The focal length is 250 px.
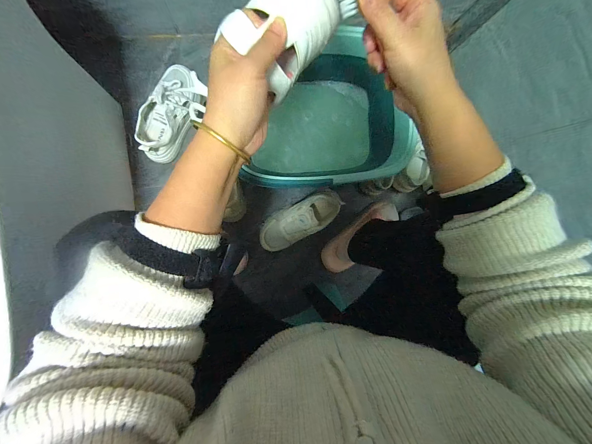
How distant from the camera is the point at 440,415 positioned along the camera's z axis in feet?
0.624

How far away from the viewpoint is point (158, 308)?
7.91 inches

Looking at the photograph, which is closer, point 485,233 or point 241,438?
point 241,438

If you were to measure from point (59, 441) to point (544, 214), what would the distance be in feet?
1.287

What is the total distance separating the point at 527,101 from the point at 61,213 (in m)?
1.014

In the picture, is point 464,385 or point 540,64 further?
point 540,64

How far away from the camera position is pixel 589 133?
49.4 centimetres

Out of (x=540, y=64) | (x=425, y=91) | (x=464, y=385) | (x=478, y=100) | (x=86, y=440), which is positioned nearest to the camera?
(x=86, y=440)

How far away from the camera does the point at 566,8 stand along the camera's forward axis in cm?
52.2

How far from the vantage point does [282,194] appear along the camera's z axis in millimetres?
756

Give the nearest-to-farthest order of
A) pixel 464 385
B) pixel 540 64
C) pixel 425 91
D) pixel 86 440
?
pixel 86 440
pixel 464 385
pixel 425 91
pixel 540 64

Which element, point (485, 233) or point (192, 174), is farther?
point (485, 233)

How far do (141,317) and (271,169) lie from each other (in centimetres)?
52.3

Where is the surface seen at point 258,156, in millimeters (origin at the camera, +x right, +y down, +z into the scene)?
(-99, -173, 664)

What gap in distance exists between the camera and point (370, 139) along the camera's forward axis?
0.696m

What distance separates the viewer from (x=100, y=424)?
154 mm

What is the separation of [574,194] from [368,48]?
1.924 ft

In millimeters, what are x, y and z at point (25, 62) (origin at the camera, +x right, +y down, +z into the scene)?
(-404, -238, 377)

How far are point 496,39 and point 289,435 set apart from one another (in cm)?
94.2

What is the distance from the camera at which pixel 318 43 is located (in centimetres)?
24.2

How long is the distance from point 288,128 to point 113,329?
0.595 meters

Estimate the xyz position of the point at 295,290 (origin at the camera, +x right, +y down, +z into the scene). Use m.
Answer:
(-0.002, 0.206, 0.757)

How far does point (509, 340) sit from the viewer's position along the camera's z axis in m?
0.217
